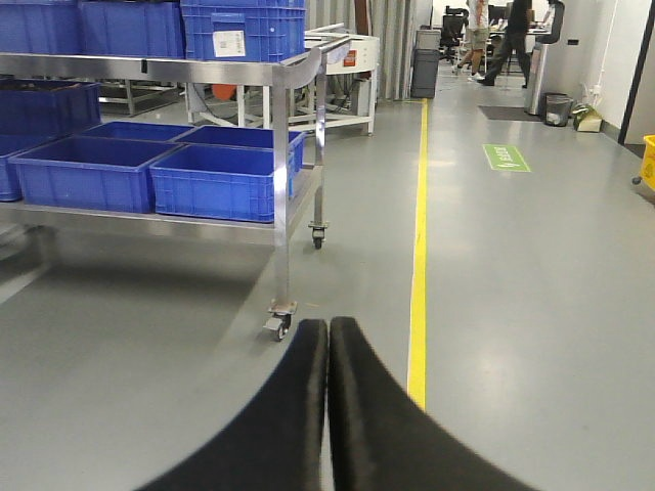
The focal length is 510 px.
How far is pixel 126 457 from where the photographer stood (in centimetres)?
126.3

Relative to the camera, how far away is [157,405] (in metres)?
1.44

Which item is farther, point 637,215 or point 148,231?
point 637,215

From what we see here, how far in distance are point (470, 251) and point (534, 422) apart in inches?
43.72

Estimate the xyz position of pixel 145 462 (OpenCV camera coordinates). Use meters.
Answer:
(-0.431, 0.575, 1.250)

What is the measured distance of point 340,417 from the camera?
0.09 meters

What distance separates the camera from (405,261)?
2288mm

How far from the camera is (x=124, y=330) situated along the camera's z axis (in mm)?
1763

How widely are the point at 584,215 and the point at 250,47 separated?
2239mm

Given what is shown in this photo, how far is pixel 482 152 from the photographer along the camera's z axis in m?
4.13

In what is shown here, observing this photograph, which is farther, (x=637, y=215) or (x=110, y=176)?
(x=637, y=215)

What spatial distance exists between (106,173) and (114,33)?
44.2 cm

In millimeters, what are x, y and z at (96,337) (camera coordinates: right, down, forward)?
(-759, 367, 1721)

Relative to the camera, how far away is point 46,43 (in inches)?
60.86

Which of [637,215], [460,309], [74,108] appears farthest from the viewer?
[637,215]

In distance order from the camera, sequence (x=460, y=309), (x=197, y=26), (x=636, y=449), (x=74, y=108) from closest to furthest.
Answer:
(x=636, y=449) → (x=197, y=26) → (x=460, y=309) → (x=74, y=108)

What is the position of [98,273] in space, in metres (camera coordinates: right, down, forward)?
(-0.930, 0.189, 2.125)

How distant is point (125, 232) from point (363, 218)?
1393 millimetres

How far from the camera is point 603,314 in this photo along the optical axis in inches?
75.78

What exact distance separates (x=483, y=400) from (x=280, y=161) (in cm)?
91.6

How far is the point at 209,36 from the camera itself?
1.57 meters

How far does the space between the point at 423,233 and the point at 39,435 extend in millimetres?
1845
